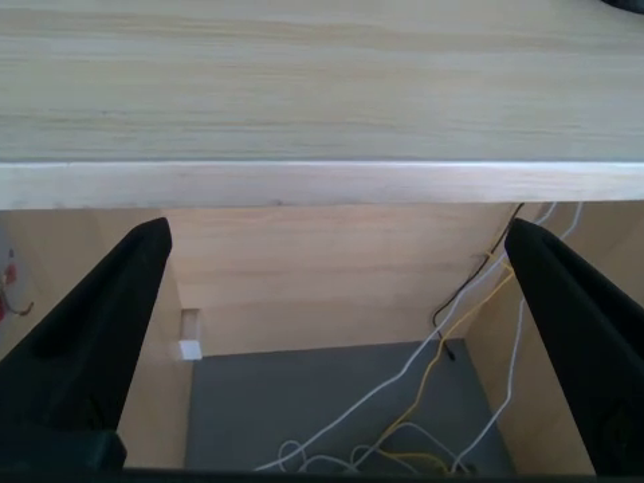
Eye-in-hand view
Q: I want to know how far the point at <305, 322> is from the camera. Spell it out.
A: one hundred centimetres
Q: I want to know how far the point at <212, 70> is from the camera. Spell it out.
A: fifteen centimetres
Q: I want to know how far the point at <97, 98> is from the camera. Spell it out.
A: thirteen centimetres
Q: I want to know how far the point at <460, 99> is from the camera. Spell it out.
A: fifteen centimetres
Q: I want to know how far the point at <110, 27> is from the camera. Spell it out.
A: sixteen centimetres
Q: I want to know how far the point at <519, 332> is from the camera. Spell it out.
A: ninety-three centimetres
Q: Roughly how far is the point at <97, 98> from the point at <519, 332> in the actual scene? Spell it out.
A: ninety-seven centimetres
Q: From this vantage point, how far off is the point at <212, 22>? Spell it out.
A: seventeen centimetres
